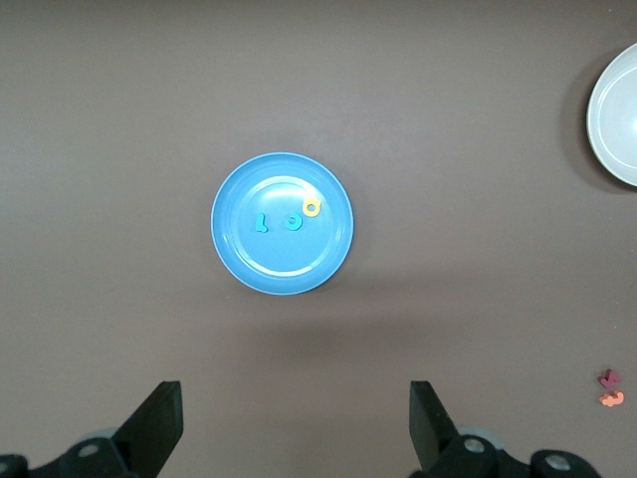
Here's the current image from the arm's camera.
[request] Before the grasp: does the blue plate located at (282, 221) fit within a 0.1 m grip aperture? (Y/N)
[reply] N
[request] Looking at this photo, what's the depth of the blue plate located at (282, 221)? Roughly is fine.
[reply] 0.55 m
